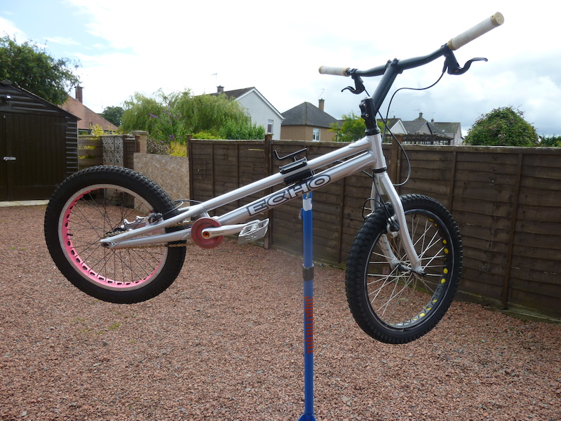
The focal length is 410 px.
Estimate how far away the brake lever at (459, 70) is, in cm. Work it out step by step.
Opposite edges: (446, 55), (487, 61)
Physical span ≈ 11.1 cm
Apparent span = √((487 - 446)² + (61 - 55)²) = 41 px
Depth = focal length × physical span / apparent span = 410 × 11.1 / 41 = 111.0 cm
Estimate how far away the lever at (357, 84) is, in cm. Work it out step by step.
Opposite edges: (354, 72), (342, 91)
Physical span ≈ 8.3 cm
Apparent span = √((354 - 342)² + (91 - 72)²) = 22 px
Depth = focal length × physical span / apparent span = 410 × 8.3 / 22 = 154.7 cm
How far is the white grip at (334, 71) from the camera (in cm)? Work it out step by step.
Opposite edges: (318, 69), (349, 72)
Physical span ≈ 11.8 cm
Apparent span = √((349 - 318)² + (72 - 69)²) = 31 px
Depth = focal length × physical span / apparent span = 410 × 11.8 / 31 = 156.1 cm
